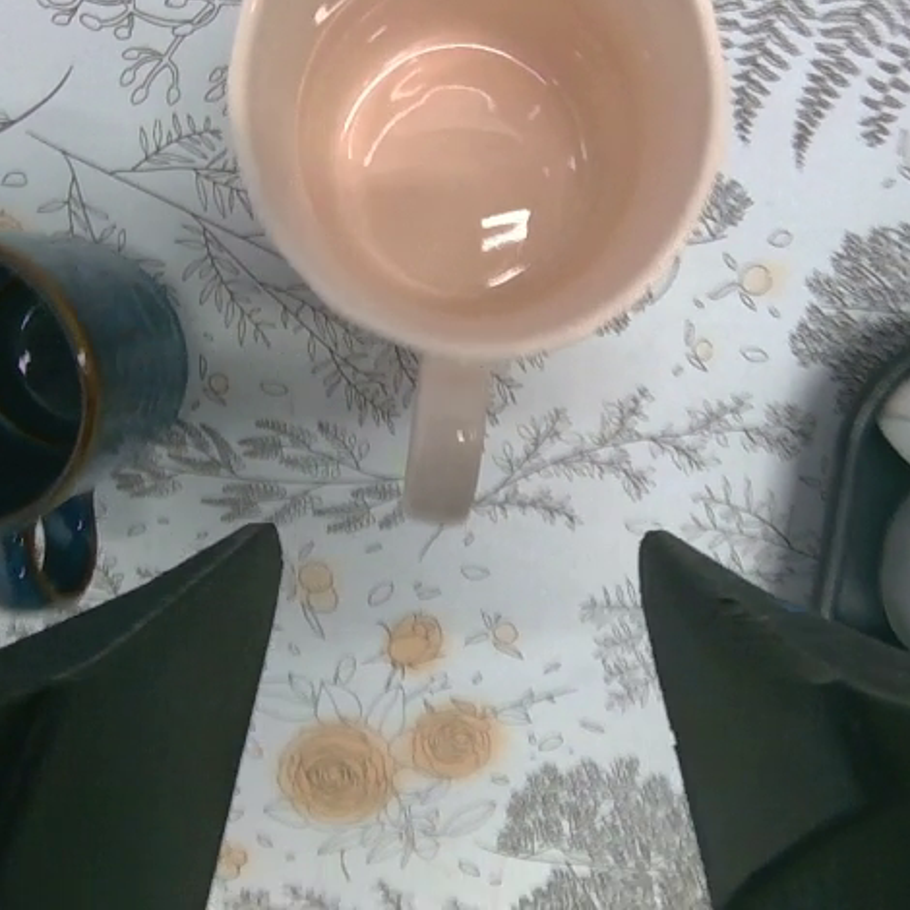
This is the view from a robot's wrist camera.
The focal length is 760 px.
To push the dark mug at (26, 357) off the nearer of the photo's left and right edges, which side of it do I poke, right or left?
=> right
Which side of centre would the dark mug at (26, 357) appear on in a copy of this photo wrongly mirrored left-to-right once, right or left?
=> right
